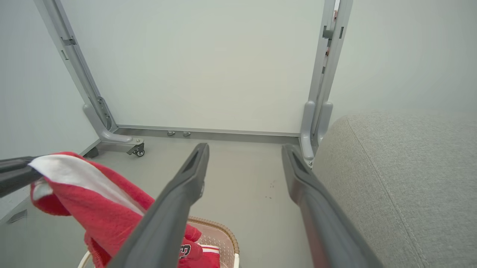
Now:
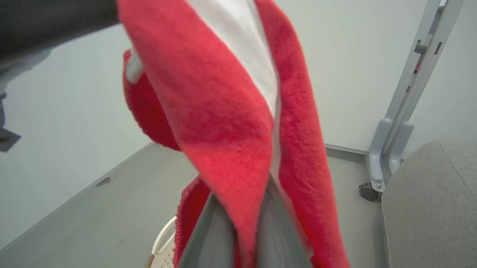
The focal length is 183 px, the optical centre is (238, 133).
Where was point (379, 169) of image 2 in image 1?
[310, 148]
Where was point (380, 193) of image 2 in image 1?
[311, 169]
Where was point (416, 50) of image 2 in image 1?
[323, 36]
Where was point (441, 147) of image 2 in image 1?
[347, 121]
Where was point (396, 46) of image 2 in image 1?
[307, 33]
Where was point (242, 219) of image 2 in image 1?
moved
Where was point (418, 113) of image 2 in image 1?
[334, 93]
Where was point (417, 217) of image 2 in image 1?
[333, 187]
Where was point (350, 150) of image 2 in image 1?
[285, 134]
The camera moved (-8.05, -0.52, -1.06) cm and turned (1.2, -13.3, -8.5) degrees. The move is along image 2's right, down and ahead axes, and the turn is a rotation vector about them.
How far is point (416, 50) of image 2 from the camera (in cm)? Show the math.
Same point in image 1: (323, 36)
Lens distortion: too large to triangulate
Depth: about 52.3 cm
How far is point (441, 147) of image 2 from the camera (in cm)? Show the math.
Same point in image 1: (347, 121)
Lens distortion: too large to triangulate
Depth: about 36.3 cm
